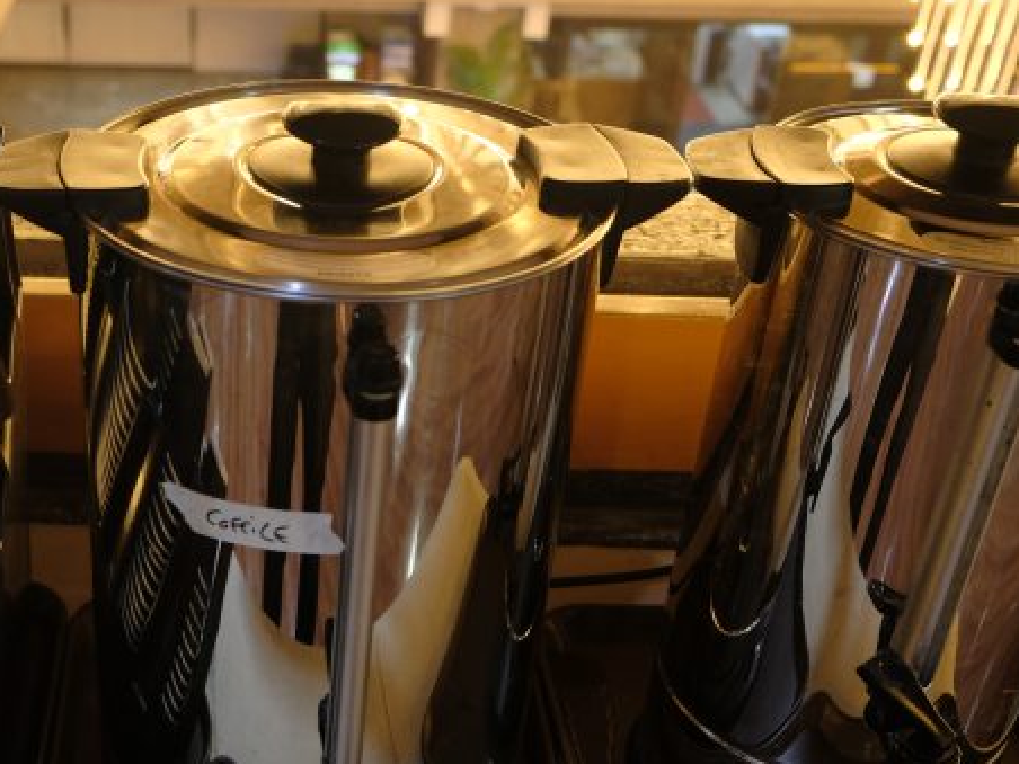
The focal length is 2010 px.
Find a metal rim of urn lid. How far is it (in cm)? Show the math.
Location: (377, 249)
Edges: (89, 221), (612, 217)
Apparent span = √((612 − 89)² + (221 − 217)²) = 523 px
Actual span ≈ 24.3 cm
Distance = focal length × actual span ÷ apparent span = 2010 × 24.3 ÷ 523 = 93.4 cm
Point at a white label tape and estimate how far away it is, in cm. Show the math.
Location: (255, 523)
Edges: (163, 494), (341, 544)
Apparent span = √((341 − 163)² + (544 − 494)²) = 185 px
Actual span ≈ 8.8 cm
Distance = focal length × actual span ÷ apparent span = 2010 × 8.8 ÷ 185 = 95.6 cm
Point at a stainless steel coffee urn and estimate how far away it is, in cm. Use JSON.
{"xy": [325, 476], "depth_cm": 93.5}
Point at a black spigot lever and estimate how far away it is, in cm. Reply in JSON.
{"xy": [909, 733], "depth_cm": 105.8}
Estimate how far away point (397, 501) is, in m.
0.952
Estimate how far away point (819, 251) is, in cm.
99.0
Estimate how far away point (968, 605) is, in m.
1.056
